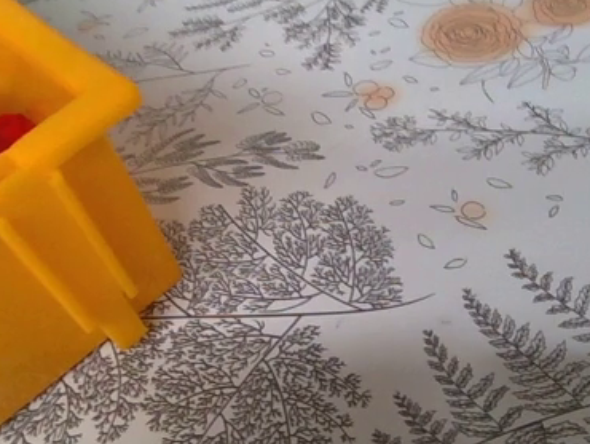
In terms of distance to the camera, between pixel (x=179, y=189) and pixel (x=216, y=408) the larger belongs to pixel (x=179, y=189).
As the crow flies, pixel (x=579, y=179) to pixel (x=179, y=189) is 13.7 centimeters.
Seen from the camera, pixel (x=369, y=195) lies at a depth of 21.2 centimeters.
